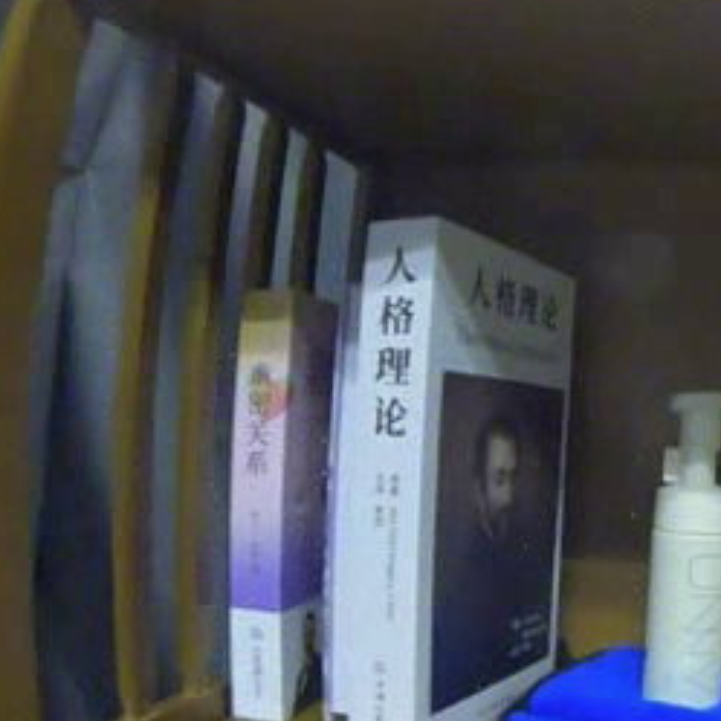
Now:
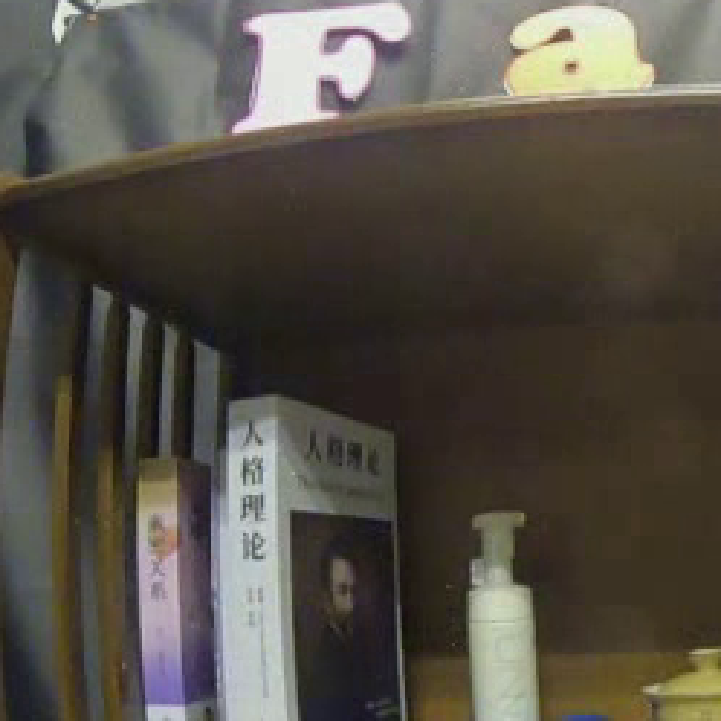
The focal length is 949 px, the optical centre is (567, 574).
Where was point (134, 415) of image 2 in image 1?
[241, 235]
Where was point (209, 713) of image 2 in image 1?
[312, 622]
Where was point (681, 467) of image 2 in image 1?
out of view
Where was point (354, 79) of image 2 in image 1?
out of view
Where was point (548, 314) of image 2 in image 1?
out of view
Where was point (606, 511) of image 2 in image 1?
out of view
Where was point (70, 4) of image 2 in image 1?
out of view
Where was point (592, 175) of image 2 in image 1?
out of view
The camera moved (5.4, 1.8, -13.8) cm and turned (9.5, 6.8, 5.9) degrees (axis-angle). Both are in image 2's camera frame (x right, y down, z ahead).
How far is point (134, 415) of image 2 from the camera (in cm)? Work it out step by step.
Match in image 1: (241, 235)
Lens distortion: too large to triangulate
Depth by eye ≈ 57.7 cm
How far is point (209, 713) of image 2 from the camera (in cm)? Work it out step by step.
Match in image 1: (312, 622)
Lens distortion: too large to triangulate
Depth by eye ≈ 57.4 cm
